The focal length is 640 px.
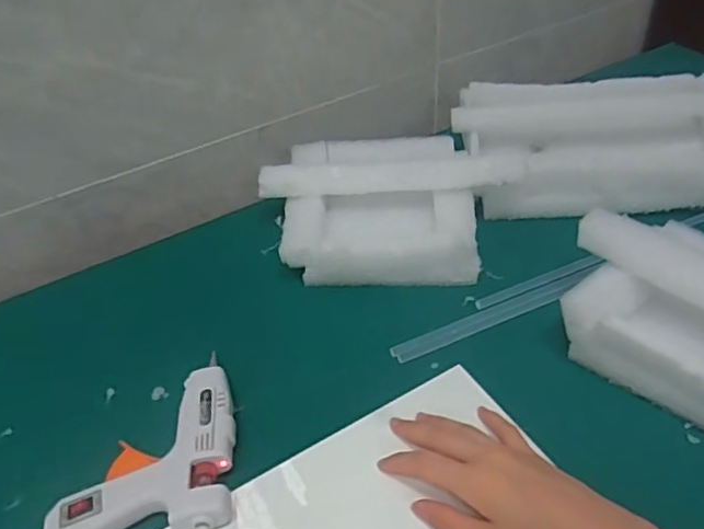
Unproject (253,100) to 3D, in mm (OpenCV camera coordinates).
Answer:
(-101, -168, 654)

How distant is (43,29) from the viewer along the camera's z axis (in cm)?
52.8

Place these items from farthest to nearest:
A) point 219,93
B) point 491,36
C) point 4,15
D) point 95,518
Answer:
point 491,36
point 219,93
point 4,15
point 95,518

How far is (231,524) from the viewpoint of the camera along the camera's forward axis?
39.2cm

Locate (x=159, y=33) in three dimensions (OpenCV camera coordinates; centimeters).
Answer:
(-17.4, -20.9, 57.7)

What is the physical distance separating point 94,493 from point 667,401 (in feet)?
1.255

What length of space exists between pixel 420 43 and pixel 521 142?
0.583ft

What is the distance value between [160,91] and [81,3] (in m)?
0.100

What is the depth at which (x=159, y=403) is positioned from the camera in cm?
48.2

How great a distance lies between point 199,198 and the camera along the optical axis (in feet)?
2.244

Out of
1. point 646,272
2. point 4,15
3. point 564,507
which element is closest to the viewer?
point 564,507

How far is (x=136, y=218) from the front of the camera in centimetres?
66.1

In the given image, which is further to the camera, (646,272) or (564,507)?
(646,272)

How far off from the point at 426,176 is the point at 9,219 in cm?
38.0

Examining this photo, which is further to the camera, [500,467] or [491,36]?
[491,36]

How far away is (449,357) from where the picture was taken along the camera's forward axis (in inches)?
19.90

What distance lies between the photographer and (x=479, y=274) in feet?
1.789

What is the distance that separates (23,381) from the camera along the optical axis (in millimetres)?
497

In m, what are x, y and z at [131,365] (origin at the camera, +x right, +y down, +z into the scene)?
(-0.171, 0.078, 0.504)

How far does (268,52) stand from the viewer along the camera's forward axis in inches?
25.07

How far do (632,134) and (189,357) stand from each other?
19.27 inches

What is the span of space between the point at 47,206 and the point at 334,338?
301 millimetres

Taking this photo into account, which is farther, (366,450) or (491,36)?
(491,36)
